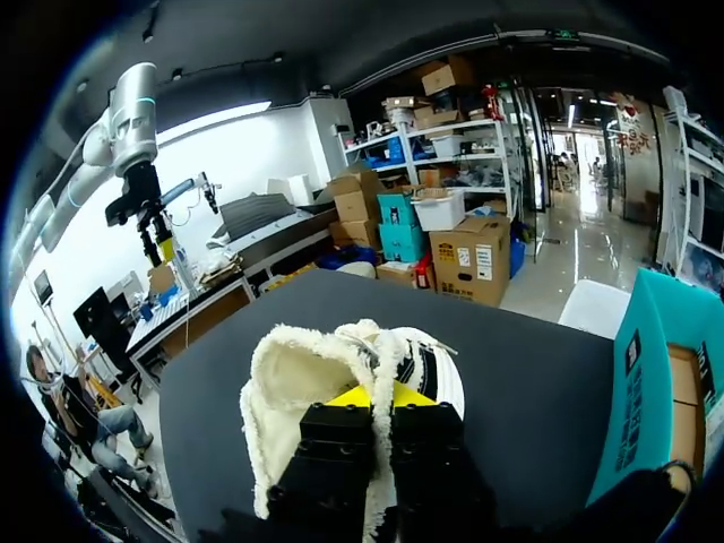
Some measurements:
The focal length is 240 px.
Query: Which one's nearer, the spot at (253,200) or the shoe seen at (329,372)?
Result: shoe seen at (329,372)
Query: Distance from the shoe seen at (329,372) to the spot at (487,222), in metres? Number only.
Result: 1.73
Query: Along the viewing direction, how far away is the spot at (263,225), in metres? Number only.
Result: 2.63
Query: If you measured straight from the spot at (343,231) to the spot at (429,182) with a ruler, what would you get, in metres? Number only.
Result: 1.21
Query: From this vantage point, how far off is the spot at (429,182), in metres? Number only.
Result: 2.52
